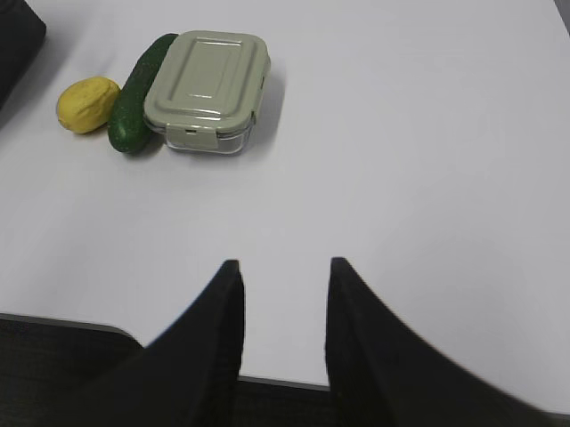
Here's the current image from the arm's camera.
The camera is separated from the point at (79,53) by 0.541m.
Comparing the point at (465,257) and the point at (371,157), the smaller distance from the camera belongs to the point at (465,257).
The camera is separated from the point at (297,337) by 0.331m.
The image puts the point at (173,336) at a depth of 0.080m.
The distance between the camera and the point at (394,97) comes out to 0.478m.
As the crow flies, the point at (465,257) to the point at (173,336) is 0.331m.
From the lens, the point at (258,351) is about 0.326m away.
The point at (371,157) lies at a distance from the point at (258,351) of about 0.214m.
